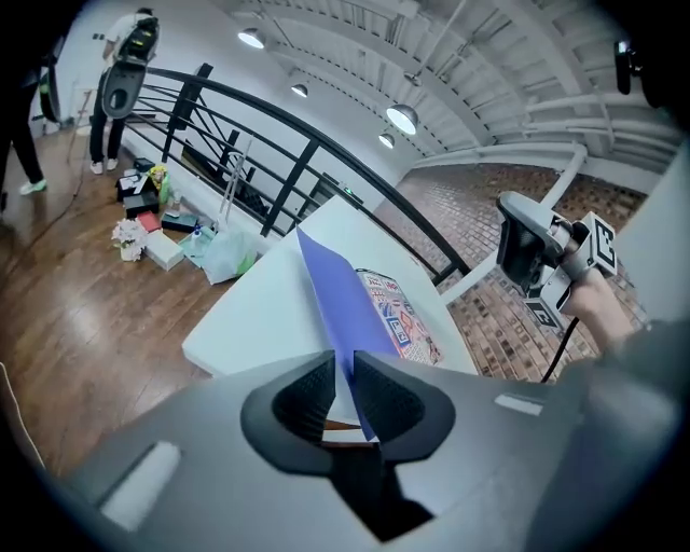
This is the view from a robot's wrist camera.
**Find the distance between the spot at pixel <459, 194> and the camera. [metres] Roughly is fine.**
around 2.0 m

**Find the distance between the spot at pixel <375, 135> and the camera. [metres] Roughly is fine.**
around 4.4 m

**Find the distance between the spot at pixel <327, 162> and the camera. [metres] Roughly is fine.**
around 5.2 m

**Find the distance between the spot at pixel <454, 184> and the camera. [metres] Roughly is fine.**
around 2.2 m

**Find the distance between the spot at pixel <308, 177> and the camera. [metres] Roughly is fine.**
around 5.6 m

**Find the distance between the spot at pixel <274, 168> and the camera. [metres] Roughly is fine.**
around 5.0 m

